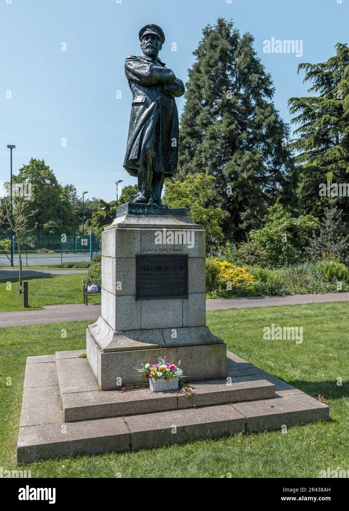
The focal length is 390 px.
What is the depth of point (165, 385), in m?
5.078
